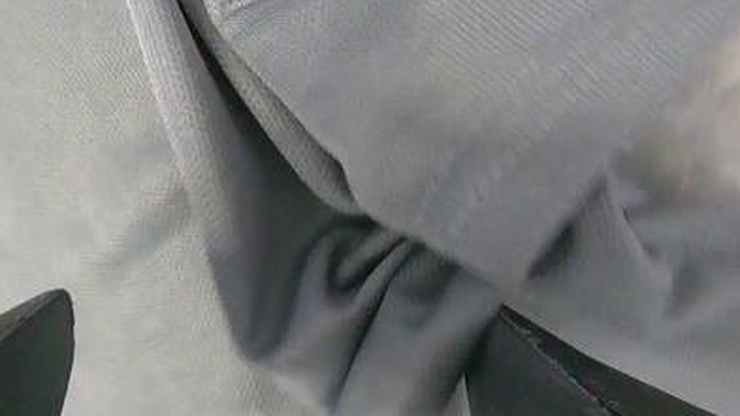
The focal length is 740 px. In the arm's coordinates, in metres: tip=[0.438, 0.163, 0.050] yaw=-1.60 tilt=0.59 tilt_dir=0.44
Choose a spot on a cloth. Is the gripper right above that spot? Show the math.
Cloth: at (281, 64)
Where the gripper would land: (308, 251)
Error right in the picture ≈ -0.002 m
Error up in the picture ≈ 0.046 m
Picture right, in the arm's axes = (cos(yaw), sin(yaw)) = (cos(-1.60), sin(-1.60)) = (-0.029, -1.000)
Picture up, in the arm's axes = (-sin(yaw), cos(yaw)) = (1.000, -0.029)
Move = error right × picture right + error up × picture up = -0.002 × (-0.029, -1.000) + 0.046 × (1.000, -0.029) = (0.046, 0.001) m
New position = tip + move = (0.438, 0.163) + (0.046, 0.001) = (0.484, 0.164) m
Distance to move = √(0.046² + 0.001²) = 0.046 m
Lined up (within 0.02 m)? 0.046 ≥ 0.02, so no
